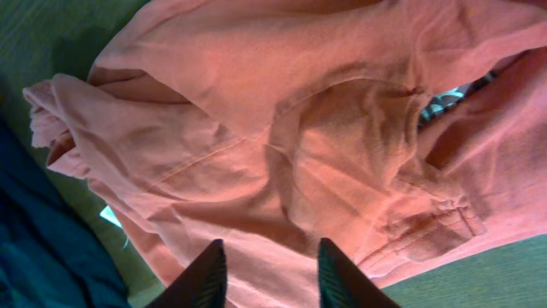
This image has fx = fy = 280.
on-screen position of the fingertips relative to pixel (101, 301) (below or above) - Above
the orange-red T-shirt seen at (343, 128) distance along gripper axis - 7 cm
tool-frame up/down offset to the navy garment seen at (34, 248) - Down by 10 cm
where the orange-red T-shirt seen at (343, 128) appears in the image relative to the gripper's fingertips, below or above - Above
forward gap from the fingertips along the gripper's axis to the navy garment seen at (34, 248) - 10 cm
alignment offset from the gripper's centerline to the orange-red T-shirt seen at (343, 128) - Right by 4 cm, up by 2 cm
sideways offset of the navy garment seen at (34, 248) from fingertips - Left by 20 cm
